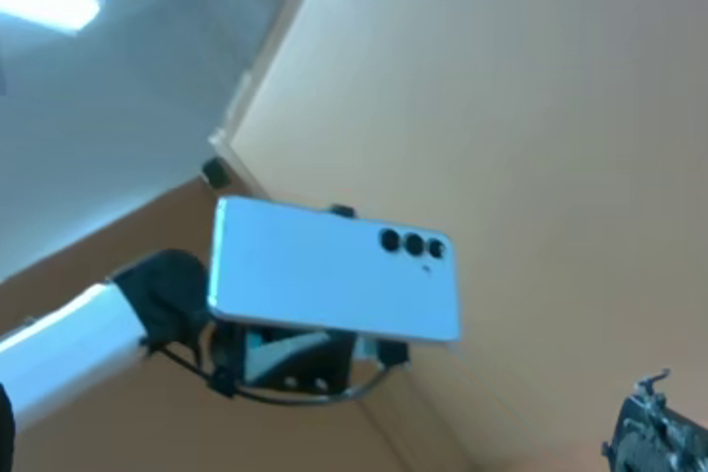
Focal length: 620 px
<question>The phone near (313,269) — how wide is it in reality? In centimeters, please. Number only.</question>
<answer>6.4</answer>
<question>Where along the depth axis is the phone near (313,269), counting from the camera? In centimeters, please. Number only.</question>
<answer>35.1</answer>
